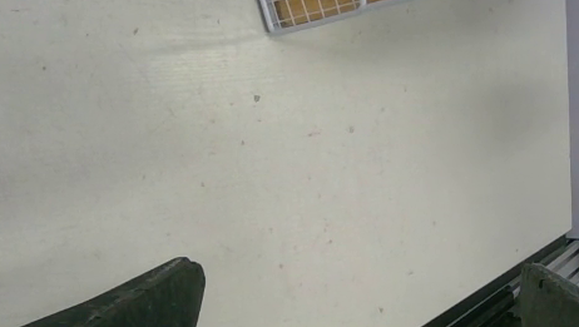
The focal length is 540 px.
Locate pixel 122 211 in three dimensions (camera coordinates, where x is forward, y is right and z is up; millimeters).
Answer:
(305, -88, -26)

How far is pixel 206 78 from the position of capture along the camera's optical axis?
1.120 feet

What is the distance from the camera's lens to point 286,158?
1.257 ft

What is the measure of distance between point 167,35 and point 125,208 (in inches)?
3.91

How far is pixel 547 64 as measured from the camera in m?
0.686

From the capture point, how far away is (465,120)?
0.547 m

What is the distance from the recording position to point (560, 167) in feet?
2.381

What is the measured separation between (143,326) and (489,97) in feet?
1.762

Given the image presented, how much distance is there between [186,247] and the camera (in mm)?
331

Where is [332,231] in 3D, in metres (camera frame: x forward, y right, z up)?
(0.413, 0.034, -0.052)

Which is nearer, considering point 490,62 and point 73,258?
point 73,258

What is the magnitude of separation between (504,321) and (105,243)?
0.469 metres

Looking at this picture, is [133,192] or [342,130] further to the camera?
[342,130]

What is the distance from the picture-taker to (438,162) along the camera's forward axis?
1.674 feet

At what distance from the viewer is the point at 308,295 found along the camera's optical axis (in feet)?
1.297

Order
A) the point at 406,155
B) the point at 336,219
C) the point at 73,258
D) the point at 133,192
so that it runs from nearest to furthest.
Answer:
the point at 73,258 < the point at 133,192 < the point at 336,219 < the point at 406,155

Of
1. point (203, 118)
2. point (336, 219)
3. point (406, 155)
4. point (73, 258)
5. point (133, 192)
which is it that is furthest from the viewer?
point (406, 155)

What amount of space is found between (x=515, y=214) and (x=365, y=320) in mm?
295

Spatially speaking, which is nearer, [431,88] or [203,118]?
[203,118]

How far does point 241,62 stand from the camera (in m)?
0.358

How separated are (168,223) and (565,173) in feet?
2.062

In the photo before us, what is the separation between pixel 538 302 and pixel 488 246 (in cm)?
49.2

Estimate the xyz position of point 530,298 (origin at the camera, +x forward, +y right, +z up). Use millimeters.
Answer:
(127, 61, -34)
